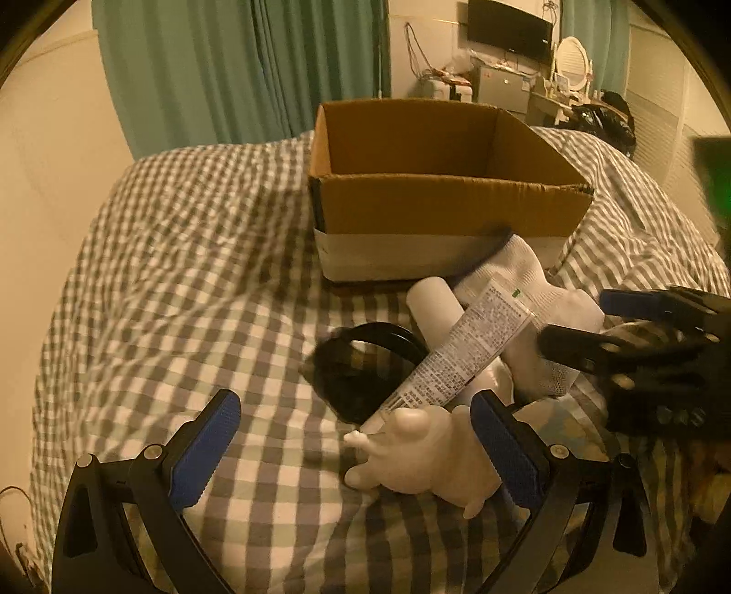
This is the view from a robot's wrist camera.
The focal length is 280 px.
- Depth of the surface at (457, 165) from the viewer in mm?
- 308 mm.
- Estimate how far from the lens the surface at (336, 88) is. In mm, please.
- 1621 mm.
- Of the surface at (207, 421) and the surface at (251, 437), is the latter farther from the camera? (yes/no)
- Yes.
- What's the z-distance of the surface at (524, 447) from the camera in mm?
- 66 mm.
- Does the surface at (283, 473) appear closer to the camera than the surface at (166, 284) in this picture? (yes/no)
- Yes.
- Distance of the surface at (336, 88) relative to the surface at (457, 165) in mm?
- 2015 mm.
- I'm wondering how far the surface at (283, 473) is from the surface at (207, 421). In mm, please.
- 48 mm.
